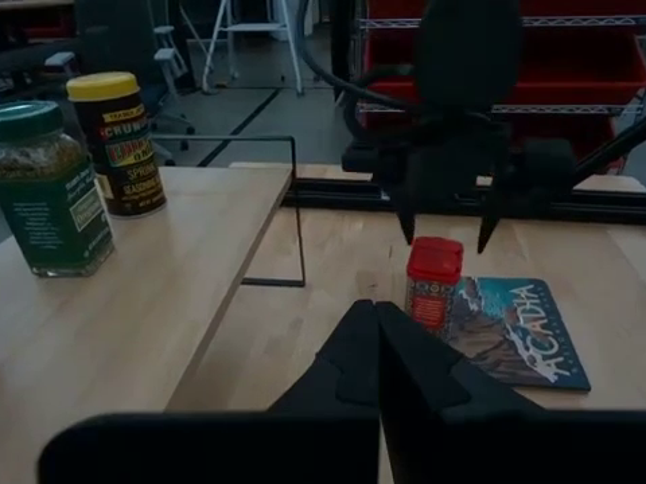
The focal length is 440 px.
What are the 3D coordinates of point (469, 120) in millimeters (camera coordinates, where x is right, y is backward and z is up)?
(100, -294, 83)

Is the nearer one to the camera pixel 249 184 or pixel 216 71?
pixel 249 184

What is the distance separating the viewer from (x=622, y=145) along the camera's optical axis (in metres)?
0.573

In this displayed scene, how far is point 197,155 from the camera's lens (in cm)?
313.2

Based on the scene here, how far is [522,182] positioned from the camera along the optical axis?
336 millimetres

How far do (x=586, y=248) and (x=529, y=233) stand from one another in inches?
2.92

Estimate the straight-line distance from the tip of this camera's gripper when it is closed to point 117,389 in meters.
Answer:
0.163

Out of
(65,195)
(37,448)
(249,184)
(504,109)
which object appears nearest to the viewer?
(37,448)

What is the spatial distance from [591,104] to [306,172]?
5.190ft

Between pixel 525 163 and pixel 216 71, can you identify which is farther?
pixel 216 71

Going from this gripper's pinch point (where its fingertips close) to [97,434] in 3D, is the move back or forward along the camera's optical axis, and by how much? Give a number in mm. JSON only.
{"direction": "back", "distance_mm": 74}

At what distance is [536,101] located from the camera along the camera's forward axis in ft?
6.114

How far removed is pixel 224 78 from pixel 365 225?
15.899 ft

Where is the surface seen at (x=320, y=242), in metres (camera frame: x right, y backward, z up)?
(-0.002, -0.609, -0.001)

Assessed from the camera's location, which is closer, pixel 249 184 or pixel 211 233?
pixel 211 233

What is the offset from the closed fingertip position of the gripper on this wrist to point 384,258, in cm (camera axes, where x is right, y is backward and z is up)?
(6.6, -45.7, -0.2)

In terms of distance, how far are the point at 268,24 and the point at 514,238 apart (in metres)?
5.335

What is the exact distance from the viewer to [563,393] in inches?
14.64

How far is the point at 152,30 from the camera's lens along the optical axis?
2885mm

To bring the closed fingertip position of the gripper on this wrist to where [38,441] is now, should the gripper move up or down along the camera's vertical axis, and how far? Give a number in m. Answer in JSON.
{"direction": "down", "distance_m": 0.067}

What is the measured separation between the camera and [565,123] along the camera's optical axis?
191.3 centimetres

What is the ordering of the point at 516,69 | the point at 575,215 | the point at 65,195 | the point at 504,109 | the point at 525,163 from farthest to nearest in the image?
the point at 504,109
the point at 575,215
the point at 525,163
the point at 65,195
the point at 516,69

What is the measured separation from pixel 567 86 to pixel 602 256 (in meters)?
1.546

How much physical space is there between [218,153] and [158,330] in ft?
9.969

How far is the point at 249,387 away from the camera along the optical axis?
0.394 m

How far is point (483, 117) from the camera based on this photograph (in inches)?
11.57

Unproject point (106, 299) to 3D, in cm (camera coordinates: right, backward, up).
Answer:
(-13.5, -27.6, -3.6)
